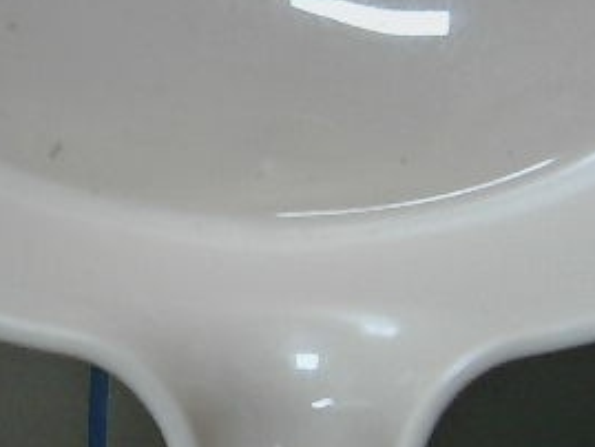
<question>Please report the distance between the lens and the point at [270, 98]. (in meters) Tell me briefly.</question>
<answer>Looking through the camera, the point at [270, 98] is about 0.176 meters away.</answer>
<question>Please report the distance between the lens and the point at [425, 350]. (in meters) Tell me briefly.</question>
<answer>Looking through the camera, the point at [425, 350] is about 0.138 meters away.</answer>
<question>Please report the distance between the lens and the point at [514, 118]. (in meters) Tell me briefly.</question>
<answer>Looking through the camera, the point at [514, 118] is about 0.176 meters away.</answer>
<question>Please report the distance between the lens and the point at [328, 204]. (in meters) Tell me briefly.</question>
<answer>Looking through the camera, the point at [328, 204] is about 0.174 meters away.</answer>
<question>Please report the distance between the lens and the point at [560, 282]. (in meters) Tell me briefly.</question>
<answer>Looking through the camera, the point at [560, 282] is about 0.149 meters away.</answer>
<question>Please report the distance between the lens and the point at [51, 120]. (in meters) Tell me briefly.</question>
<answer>Looking through the camera, the point at [51, 120] is about 0.175 meters away.</answer>
